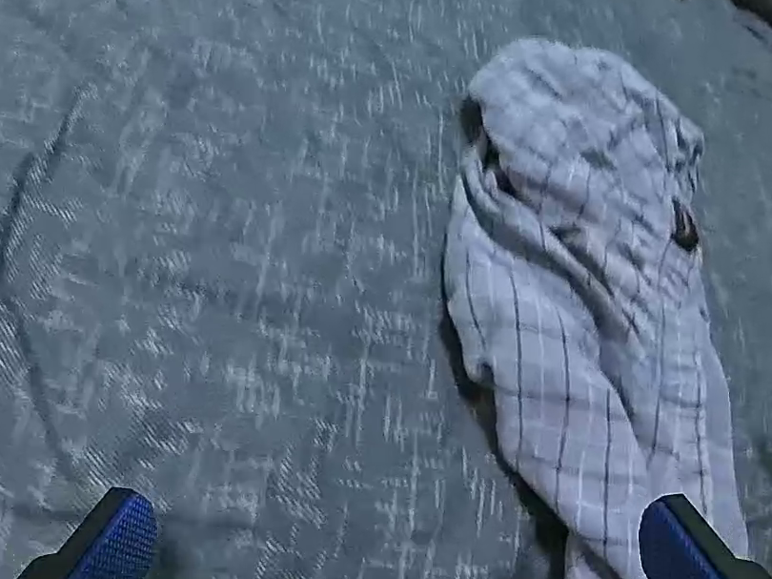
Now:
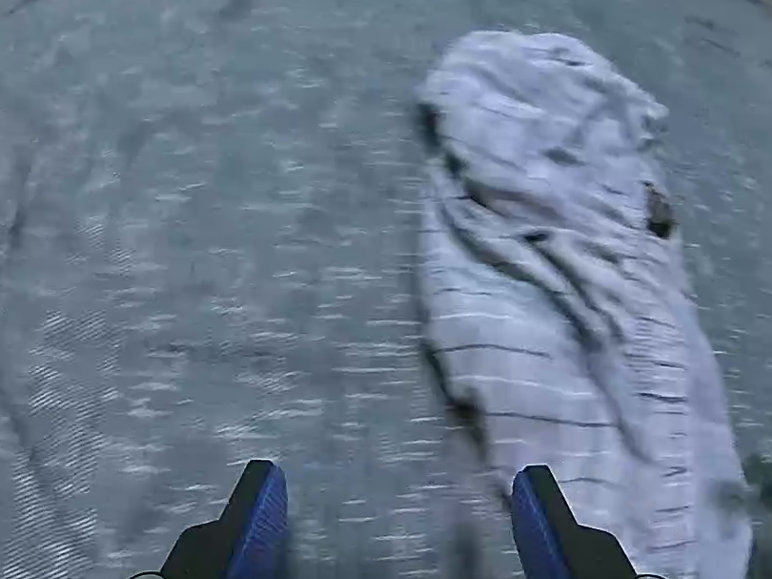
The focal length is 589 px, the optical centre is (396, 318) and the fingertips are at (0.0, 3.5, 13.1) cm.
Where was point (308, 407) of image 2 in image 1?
[319, 366]
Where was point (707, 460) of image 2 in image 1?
[714, 476]
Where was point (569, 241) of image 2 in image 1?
[596, 239]
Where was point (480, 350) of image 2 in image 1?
[500, 330]
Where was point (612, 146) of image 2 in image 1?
[646, 158]
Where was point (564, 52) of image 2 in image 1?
[610, 68]
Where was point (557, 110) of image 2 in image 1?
[598, 114]
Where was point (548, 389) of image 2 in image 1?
[564, 376]
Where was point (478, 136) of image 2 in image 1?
[520, 130]
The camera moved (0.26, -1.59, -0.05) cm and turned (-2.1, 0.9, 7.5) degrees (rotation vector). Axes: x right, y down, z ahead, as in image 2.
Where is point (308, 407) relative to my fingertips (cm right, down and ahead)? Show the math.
Match in image 1: (319, 366)
Lens distortion: small
Without the rotation = (319, 366) rotated by (2.1, -0.9, -7.5) degrees = (315, 355)
Disparity in y = 355 - 407 = -52 px
Pixels from centre = 355 - 318 = 37 px
Depth = (focal length * move down - pixels from centre * move ahead) / disparity = (589 * (-1.59) - 37 * (-0.05)) / (-52) = (-936.51 - (-1.85)) / (-52) = -934.66 / (-52) = 18.0 cm
Right of the camera = (x - centre x) * depth / focal length = (308 - 396) * 18.0 / 589 = -2.7 cm
Down from the camera = (y - centre y) * depth / focal length = (407 - 318) * 18.0 / 589 = 2.7 cm
From the fingertips = (right, down, depth) - fingertips = (-2.7, 2.7, 18.0) - (0.0, 3.5, 13.1) = (-2.7, -0.8, 4.9) cm
Between the fingers? no
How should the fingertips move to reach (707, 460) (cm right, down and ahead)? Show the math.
Match in image 1: (714, 476)
Lens distortion: significant, but it mostly cancels in the depth
Without the rotation = (714, 476) rotated by (2.1, -0.9, -7.5) degrees = (716, 411)
Disparity in y = 411 - 460 = -49 px
Pixels from centre = 411 - 318 = 93 px
Depth = (focal length * move down - pixels from centre * move ahead) / disparity = (589 * (-1.59) - 93 * (-0.05)) / (-49) = (-936.51 - (-4.65)) / (-49) = -931.86 / (-49) = 19.0 cm
Right of the camera: about 11.4 cm
Down from the camera: about 5.2 cm
From the fingertips = (right, down, depth) - fingertips = (11.4, 5.2, 19.0) - (0.0, 3.5, 13.1) = (11.4, 1.7, 5.9) cm
Between the fingers? no
